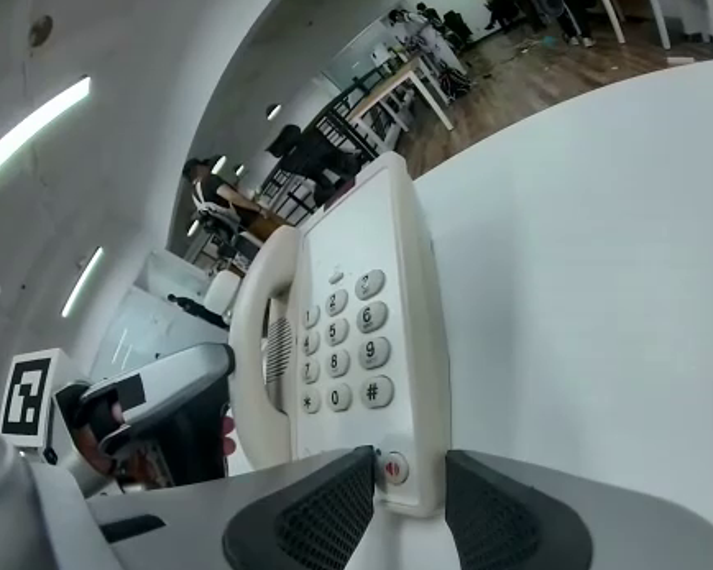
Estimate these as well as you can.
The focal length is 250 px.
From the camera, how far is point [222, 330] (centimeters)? Around 541.2 cm.
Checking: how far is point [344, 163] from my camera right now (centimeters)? Roughly 234.5 cm from the viewpoint.
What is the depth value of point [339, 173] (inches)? Its depth is about 94.3 in.
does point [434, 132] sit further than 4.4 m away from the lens nope
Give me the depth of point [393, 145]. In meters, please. 3.316 m.
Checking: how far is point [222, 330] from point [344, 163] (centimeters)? Straight line: 472.4 cm.
